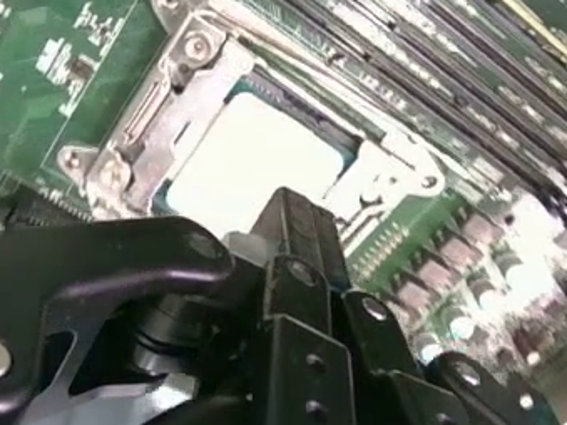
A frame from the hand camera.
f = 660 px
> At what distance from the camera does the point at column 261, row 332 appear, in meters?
0.099 m
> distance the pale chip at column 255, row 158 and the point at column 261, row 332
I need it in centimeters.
10.4 cm
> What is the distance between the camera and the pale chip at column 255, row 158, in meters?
0.197 m
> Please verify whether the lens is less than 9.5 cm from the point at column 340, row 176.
no
